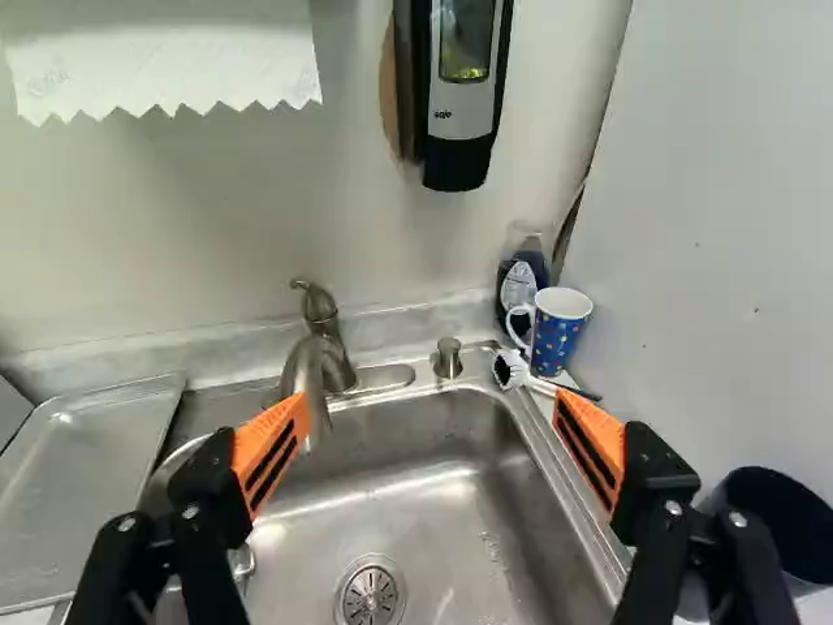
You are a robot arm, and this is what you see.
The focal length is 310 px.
Suppose a person claims the soap dispenser is farther from the lens than the bottle @ [525, 276]. Is that person wrong or right? Wrong.
In a top-to-bottom list of what's in the photo, would the soap dispenser be placed after the blue patterned mug? No.
In the picture, is moving to the blue patterned mug from the centre a move away from or towards the right edge? Towards.
Which of the bottle @ [525, 276] or the soap dispenser has the larger y coordinate if y increases upward in the image? The soap dispenser.
To hold on to the blue patterned mug with a single half-width crop, which side should I cut away, right or left? Left.
